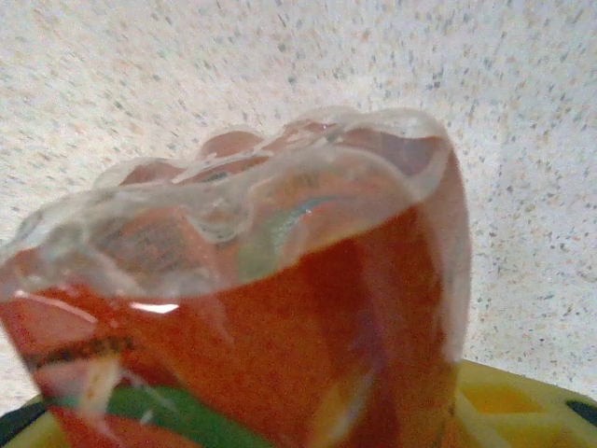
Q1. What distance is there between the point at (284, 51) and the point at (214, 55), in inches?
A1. Close to 1.6 inches.

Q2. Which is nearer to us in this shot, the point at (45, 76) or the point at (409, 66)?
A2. The point at (409, 66) is nearer.

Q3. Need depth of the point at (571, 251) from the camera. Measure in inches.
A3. Maybe 7.3 inches.

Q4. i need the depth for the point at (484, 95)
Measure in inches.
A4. Roughly 7.1 inches from the viewpoint.

